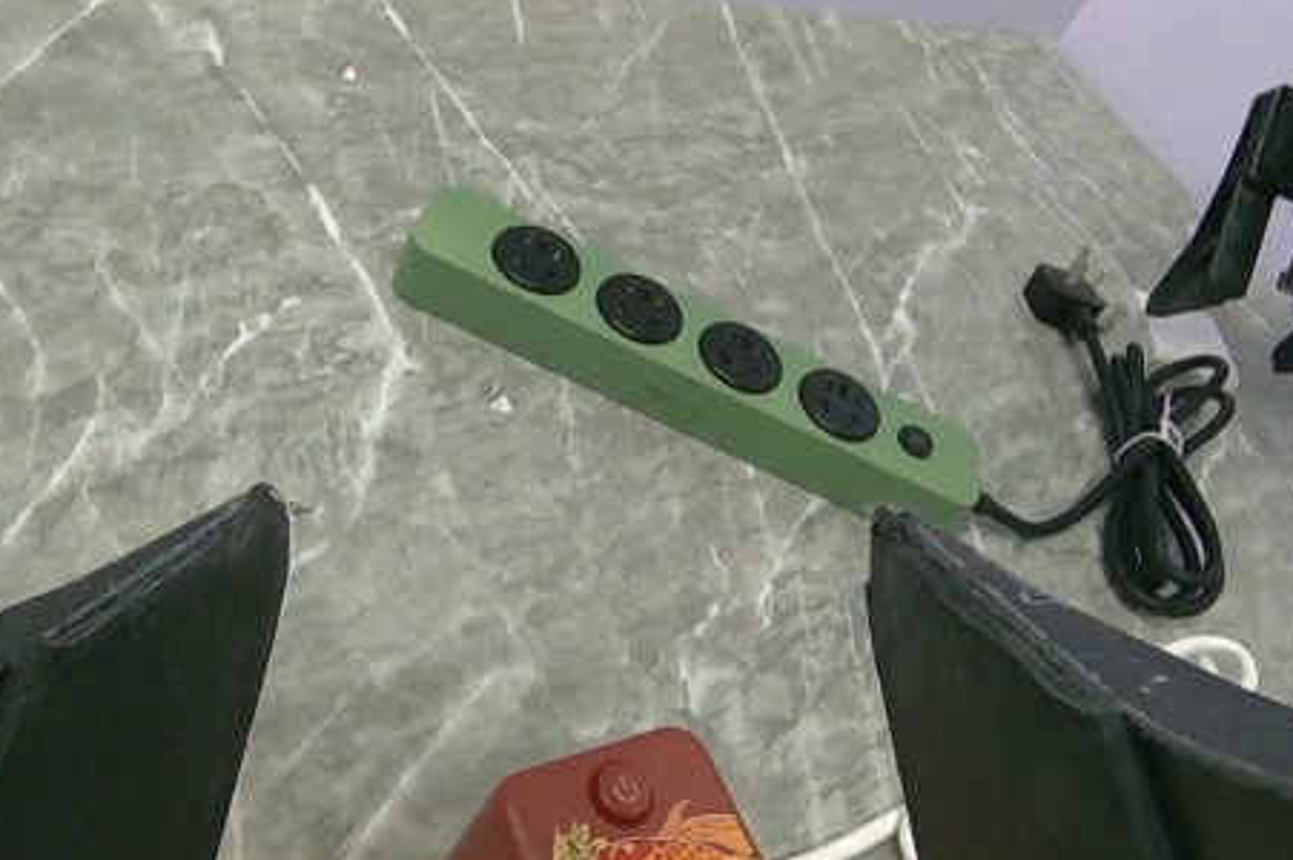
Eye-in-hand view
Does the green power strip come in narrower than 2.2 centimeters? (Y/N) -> N
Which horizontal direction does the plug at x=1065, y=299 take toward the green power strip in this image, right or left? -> left
